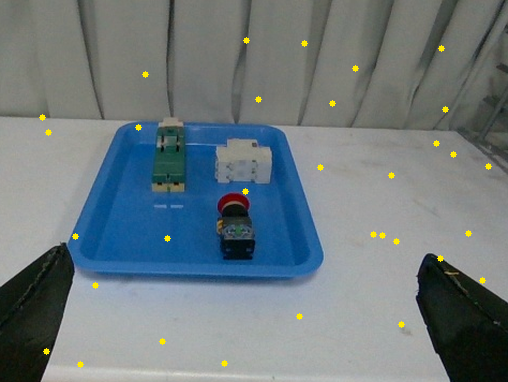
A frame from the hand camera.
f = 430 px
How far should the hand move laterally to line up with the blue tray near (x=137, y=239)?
left 0.080 m
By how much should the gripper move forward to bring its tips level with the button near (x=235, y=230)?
0.283 m
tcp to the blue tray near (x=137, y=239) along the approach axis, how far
0.304 m
